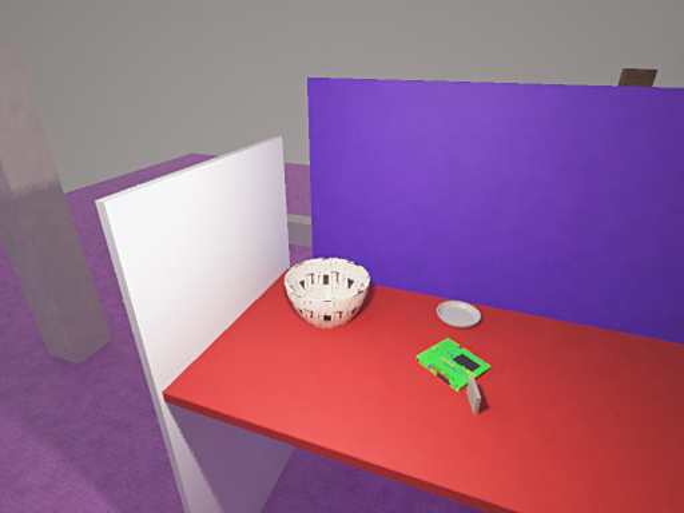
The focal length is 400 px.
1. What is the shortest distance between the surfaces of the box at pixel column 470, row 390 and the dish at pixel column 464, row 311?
207 mm
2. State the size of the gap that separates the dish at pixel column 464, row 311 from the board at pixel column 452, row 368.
52 mm
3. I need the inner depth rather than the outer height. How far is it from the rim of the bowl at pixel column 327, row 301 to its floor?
111 mm
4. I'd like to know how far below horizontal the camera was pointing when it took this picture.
27 degrees
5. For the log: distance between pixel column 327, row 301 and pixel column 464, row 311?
399 mm
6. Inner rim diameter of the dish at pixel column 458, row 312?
105 mm
